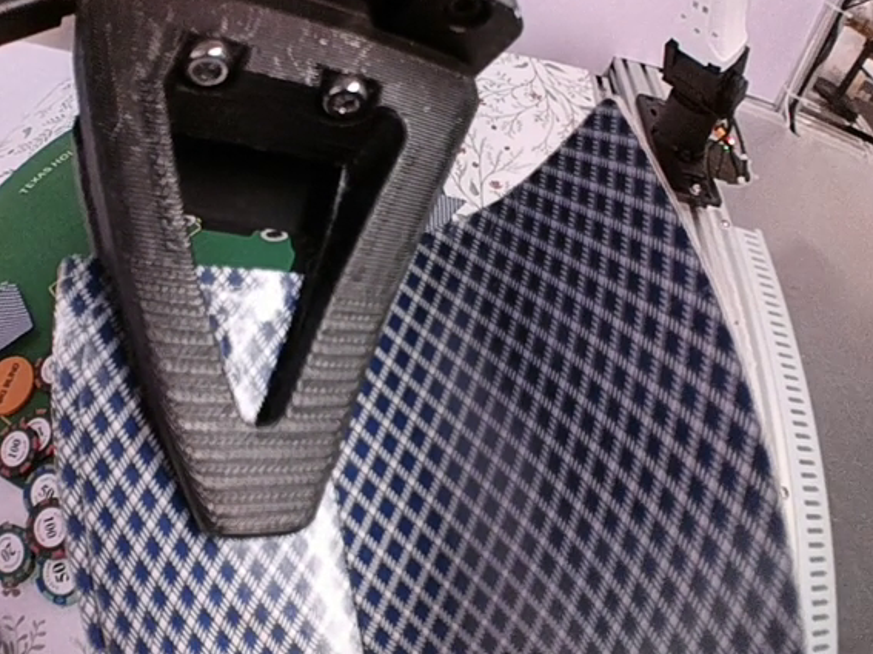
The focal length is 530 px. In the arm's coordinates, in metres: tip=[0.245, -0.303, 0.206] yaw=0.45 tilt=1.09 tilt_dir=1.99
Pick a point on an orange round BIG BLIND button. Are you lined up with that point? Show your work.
Orange round BIG BLIND button: pixel (8, 387)
Spot straight below the gripper: (385, 616)
Error right in the picture ≈ -0.283 m
Error up in the picture ≈ 0.121 m
Picture right, in the arm's axes = (cos(yaw), sin(yaw)) = (cos(0.45), sin(0.45)) = (0.900, 0.435)
Picture up, in the arm's axes = (-sin(yaw), cos(yaw)) = (-0.435, 0.900)
Move = error right × picture right + error up × picture up = -0.283 × (0.900, 0.435) + 0.121 × (-0.435, 0.900) = (-0.307, -0.014) m
New position = tip + move = (0.245, -0.303) + (-0.307, -0.014) = (-0.062, -0.317) m
Length of the move = √((-0.307)² + (-0.014)²) = 0.307 m
Lined up (within 0.02 m)? 0.307 ≥ 0.02, so no
